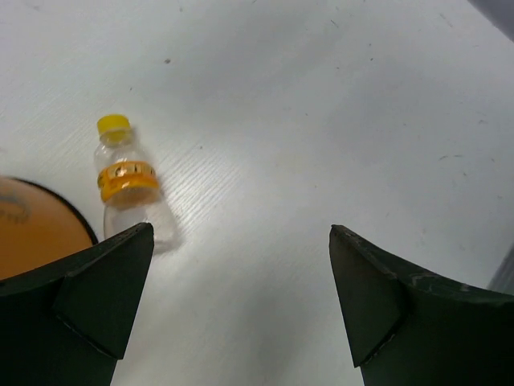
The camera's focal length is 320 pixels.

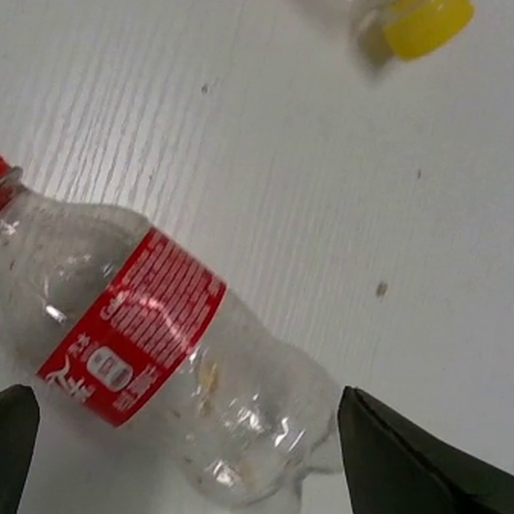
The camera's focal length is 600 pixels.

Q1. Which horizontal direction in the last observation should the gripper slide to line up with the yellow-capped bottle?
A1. right

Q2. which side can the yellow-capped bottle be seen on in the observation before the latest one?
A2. left

